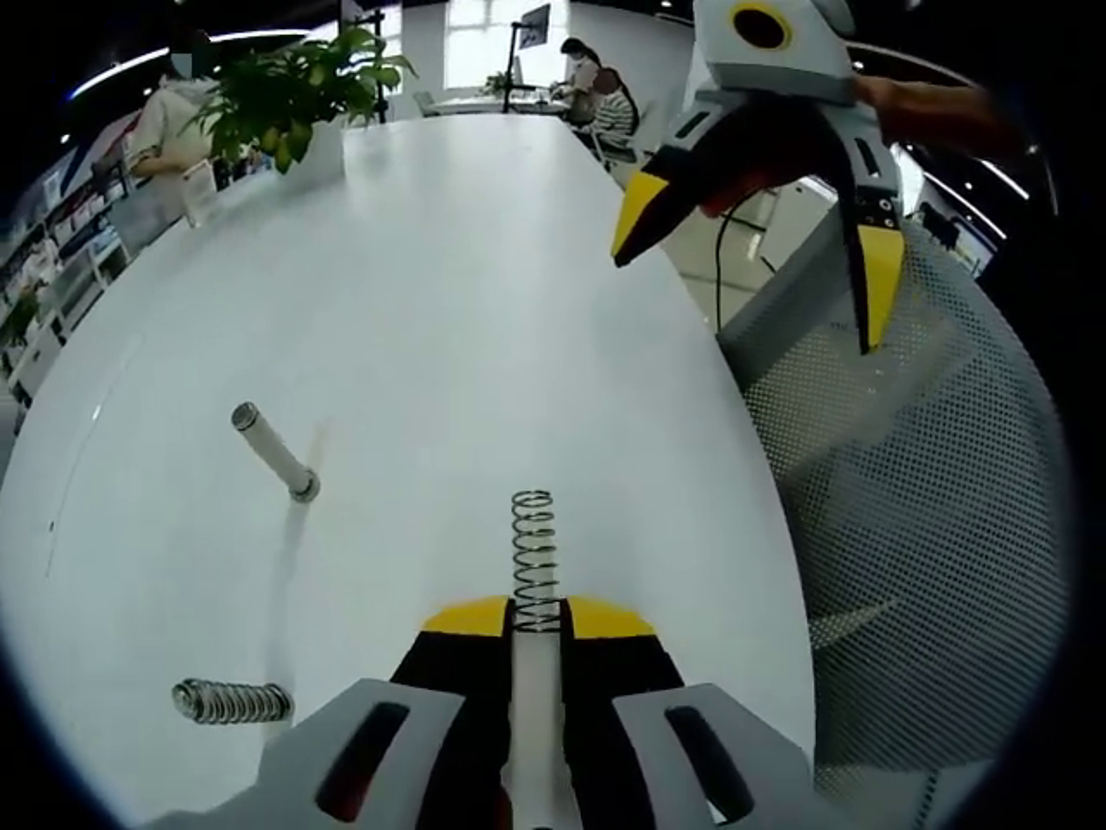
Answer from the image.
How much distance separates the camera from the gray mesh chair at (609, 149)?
206.7 cm
